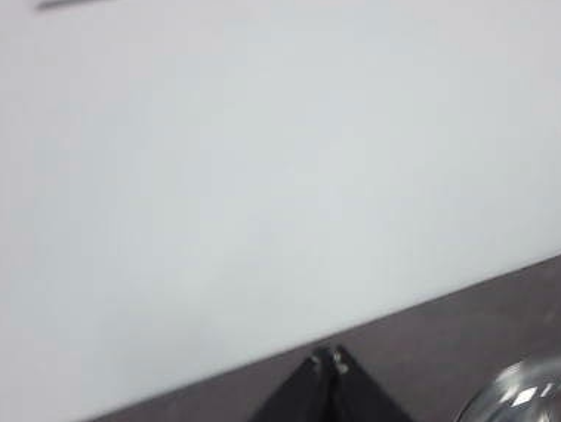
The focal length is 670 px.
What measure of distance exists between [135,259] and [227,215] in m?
0.12

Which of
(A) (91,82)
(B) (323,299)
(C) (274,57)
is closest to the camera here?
(A) (91,82)

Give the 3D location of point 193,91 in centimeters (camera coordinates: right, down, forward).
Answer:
(-9.7, -13.4, 76.4)

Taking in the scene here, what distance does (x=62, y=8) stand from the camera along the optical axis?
703 mm

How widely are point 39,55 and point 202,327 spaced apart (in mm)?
366

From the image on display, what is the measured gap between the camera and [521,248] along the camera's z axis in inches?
38.38

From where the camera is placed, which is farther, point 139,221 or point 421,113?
point 421,113

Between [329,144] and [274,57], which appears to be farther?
[329,144]

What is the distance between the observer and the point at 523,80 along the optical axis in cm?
88.6

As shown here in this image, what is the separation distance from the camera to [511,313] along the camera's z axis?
33.91 inches

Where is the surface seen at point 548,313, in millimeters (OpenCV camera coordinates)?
(345, 132, 843)

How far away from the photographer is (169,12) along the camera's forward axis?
0.73 metres

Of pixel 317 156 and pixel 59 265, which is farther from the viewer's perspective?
pixel 317 156

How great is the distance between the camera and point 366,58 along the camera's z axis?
0.81 meters

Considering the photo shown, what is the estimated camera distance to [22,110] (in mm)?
721

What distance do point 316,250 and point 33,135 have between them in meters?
0.36

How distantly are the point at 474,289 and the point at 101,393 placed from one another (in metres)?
0.52

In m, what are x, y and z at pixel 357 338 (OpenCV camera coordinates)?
(0.103, 0.171, 0.892)

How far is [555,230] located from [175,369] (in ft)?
1.93

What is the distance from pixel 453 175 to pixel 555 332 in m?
0.24

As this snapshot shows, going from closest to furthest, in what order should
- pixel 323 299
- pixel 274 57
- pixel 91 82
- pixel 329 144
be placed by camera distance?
pixel 91 82 → pixel 274 57 → pixel 329 144 → pixel 323 299

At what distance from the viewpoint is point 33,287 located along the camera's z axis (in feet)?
2.55

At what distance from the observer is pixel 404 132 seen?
33.74 inches
